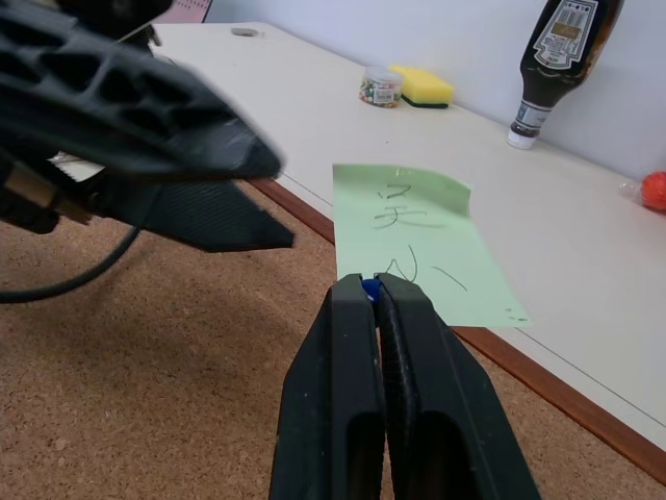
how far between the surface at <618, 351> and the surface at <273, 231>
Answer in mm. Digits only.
248

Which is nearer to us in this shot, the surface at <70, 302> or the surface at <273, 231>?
surface at <273, 231>

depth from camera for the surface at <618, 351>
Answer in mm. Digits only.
263

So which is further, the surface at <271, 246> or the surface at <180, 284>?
surface at <180, 284>

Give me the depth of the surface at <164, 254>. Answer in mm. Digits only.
240

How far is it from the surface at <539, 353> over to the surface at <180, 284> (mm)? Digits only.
217

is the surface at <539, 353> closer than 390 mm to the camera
Yes

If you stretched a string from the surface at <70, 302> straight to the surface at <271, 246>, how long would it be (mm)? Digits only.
117

